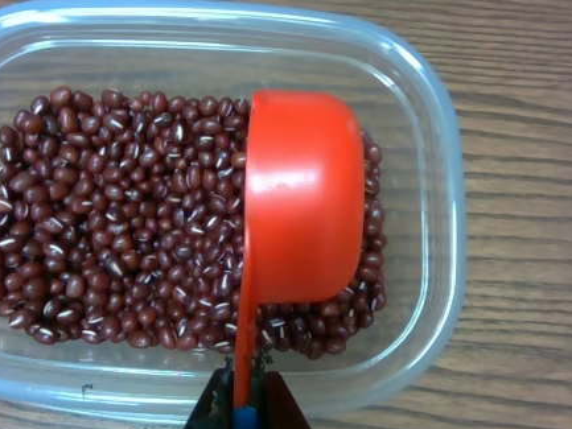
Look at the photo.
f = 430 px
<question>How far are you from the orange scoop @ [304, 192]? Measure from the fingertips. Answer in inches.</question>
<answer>I estimate 2 in.</answer>
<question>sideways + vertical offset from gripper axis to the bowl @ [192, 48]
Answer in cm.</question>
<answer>It's 3 cm left and 7 cm up.</answer>
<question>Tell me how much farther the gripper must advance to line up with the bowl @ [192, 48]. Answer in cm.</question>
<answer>Looks like 15 cm.</answer>
